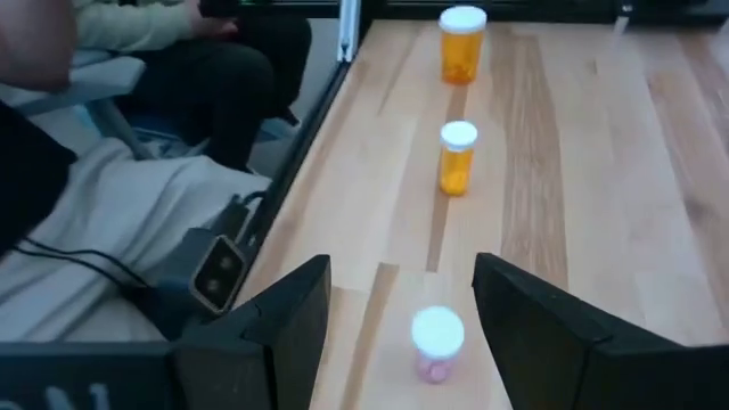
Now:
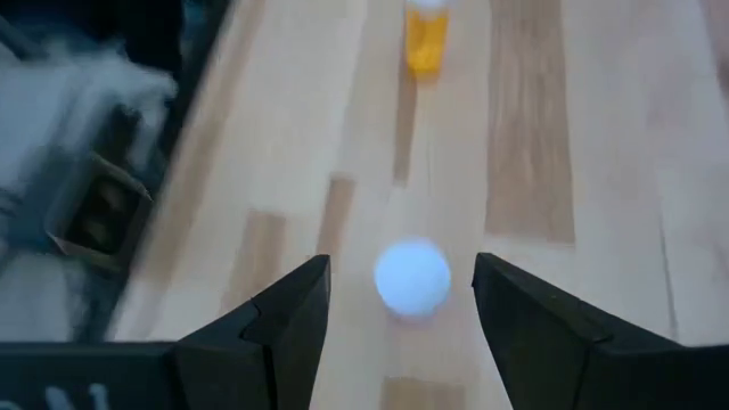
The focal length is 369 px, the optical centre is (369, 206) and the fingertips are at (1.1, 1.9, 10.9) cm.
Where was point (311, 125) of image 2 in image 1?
[366, 224]
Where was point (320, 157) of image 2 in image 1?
[371, 248]
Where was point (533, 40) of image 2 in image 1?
[539, 170]
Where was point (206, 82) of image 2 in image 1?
[293, 186]
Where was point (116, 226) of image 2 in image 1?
[225, 285]
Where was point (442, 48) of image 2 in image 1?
[468, 173]
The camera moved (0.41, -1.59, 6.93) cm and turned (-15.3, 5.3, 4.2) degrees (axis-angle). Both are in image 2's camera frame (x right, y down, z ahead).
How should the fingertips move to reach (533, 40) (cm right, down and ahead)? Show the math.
Same point in image 1: (539, 170)
Lens distortion: small
Without the rotation = (539, 170) rotated by (15.3, -5.3, -4.2) degrees = (502, 57)
Disparity in x = 502 − 533 = -31 px
Pixels from centre = 502 − 369 = 133 px
Depth = (focal length × move right − pixels from centre × move ahead) / disparity = (369 × 0.41 − 133 × 6.93) / (-31) = (151.29 − 921.69) / (-31) = -770.4 / (-31) = 24.9 cm
Right of the camera ≈ 11.2 cm
Down from the camera ≈ -11.3 cm
From the fingertips = (right, down, depth) − fingertips = (11.2, -11.3, 24.9) − (1.1, 1.9, 10.9) = (10.1, -13.2, 14.0) cm
Would closing now pinch that exact spot? no
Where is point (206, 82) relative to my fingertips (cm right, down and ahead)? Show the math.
Same point in image 1: (293, 186)
Lens distortion: small
Without the rotation = (293, 186) rotated by (15.3, -5.3, -4.2) degrees = (246, 89)
Disparity in x = 246 − 206 = 40 px
Pixels from centre = 246 − 369 = -123 px
Depth = (focal length × move right − pixels from centre × move ahead) / disparity = (369 × 0.41 − (-123) × 6.93) / 40 = (151.29 − (-852.39)) / 40 = 1003.68 / 40 = 25.1 cm
Right of the camera = (x − centre x) × depth / focal length = (206 − 369) × 25.1 / 369 = -11.1 cm
Down from the camera = (y − centre y) × depth / focal length = (82 − 206) × 25.1 / 369 = -8.4 cm
From the fingertips = (right, down, depth) − fingertips = (-11.1, -8.4, 25.1) − (1.1, 1.9, 10.9) = (-12.2, -10.3, 14.2) cm
Would closing now pinch that exact spot? no
